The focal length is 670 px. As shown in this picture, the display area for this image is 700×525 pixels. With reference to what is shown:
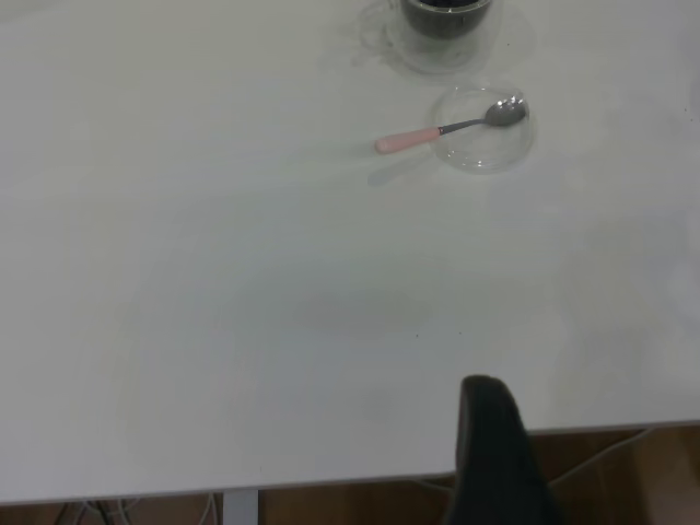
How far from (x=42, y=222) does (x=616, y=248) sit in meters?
0.450

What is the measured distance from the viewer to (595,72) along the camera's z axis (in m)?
0.589

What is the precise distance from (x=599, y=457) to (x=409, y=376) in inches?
32.80

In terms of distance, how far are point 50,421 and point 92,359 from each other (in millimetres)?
50

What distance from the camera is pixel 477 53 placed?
1.973 feet

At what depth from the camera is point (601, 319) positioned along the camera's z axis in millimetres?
493

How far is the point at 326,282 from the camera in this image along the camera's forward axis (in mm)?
510

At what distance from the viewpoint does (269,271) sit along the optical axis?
515 mm

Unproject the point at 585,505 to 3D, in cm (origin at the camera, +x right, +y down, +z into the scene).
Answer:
(38.5, 39.8, 114.1)

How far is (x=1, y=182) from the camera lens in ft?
1.821

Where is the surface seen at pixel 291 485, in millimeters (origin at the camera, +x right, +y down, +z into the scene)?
(-44, 144, 452)

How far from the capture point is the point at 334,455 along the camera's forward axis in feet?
1.498

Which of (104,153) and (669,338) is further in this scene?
(104,153)

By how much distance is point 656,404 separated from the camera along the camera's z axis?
0.466m

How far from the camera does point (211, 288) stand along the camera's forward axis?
0.510 metres

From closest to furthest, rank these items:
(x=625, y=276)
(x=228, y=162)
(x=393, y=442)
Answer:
(x=393, y=442) → (x=625, y=276) → (x=228, y=162)

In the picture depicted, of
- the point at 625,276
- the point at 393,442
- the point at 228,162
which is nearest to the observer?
the point at 393,442

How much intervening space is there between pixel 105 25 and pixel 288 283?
1.046 ft

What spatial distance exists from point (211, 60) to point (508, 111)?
26.6 centimetres

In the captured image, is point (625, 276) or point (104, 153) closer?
point (625, 276)

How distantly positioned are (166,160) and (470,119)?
0.258m

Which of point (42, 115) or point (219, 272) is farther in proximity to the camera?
point (42, 115)

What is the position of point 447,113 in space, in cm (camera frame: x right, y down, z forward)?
(7.7, -13.5, 57.4)
